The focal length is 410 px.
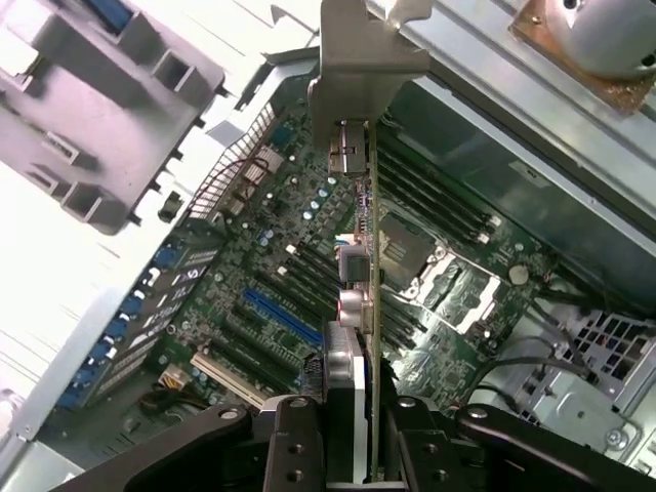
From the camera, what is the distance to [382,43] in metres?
0.094

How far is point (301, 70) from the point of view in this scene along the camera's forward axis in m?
0.259

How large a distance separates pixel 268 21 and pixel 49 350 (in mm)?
411

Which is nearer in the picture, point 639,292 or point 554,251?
point 639,292

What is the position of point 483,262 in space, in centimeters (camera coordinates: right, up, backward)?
(15.5, -1.2, -40.0)

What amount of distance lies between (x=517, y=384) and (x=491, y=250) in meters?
0.147

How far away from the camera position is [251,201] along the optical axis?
0.394 m

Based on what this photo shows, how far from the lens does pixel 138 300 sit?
28.2cm

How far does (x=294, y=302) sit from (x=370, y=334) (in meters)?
0.268

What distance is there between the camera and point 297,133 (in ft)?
1.293

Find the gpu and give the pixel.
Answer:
(371,296)

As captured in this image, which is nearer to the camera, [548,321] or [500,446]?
[500,446]

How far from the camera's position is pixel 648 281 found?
310mm

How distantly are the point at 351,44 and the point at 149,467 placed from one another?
0.101 meters

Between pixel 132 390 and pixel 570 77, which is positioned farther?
pixel 570 77

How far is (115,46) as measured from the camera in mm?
399

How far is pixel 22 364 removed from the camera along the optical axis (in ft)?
1.379

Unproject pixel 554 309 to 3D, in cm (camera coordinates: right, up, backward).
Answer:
(23.8, -6.1, -42.0)
